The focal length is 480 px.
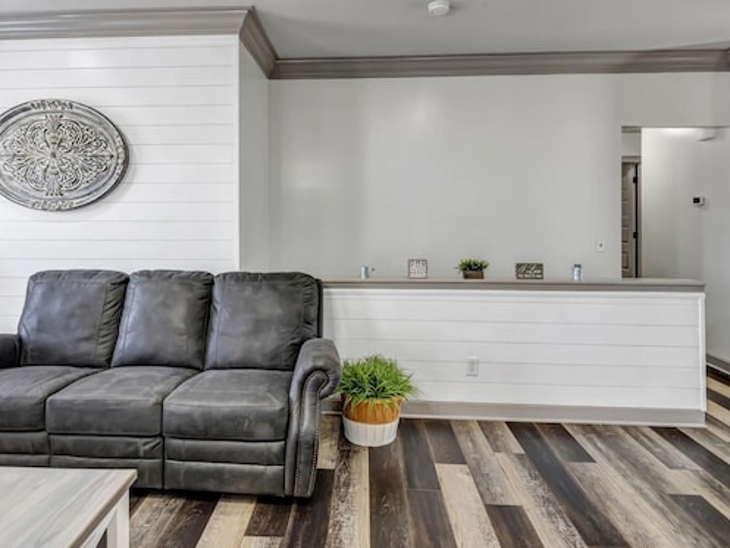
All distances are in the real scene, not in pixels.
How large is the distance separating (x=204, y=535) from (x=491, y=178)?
143 inches

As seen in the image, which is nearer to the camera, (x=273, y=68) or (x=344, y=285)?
(x=344, y=285)

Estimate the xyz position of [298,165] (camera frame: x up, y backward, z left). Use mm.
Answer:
(1016, -4422, 625)

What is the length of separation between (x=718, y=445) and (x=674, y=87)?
3050 millimetres

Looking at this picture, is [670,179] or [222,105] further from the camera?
[670,179]

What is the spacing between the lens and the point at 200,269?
332cm

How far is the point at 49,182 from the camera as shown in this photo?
10.5 feet

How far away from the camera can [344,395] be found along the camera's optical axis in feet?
9.91

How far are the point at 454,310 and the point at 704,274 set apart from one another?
9.73ft

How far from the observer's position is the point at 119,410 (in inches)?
88.7

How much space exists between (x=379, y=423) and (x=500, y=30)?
9.95ft

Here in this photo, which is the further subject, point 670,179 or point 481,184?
point 670,179

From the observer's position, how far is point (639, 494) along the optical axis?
8.21 feet

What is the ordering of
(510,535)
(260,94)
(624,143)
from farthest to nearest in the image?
(624,143)
(260,94)
(510,535)

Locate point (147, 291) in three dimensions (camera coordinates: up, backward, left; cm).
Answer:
(-11, -291, 136)

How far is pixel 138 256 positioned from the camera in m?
3.31

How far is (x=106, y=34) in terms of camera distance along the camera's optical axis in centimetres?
321

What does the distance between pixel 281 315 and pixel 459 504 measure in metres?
1.37

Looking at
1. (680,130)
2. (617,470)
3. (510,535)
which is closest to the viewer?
(510,535)

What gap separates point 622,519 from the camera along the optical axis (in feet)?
7.48

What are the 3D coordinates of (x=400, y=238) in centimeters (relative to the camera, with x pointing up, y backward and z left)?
(33, -448, -31)

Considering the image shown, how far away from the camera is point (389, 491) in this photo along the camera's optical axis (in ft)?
7.98

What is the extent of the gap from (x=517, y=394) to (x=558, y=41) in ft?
9.27
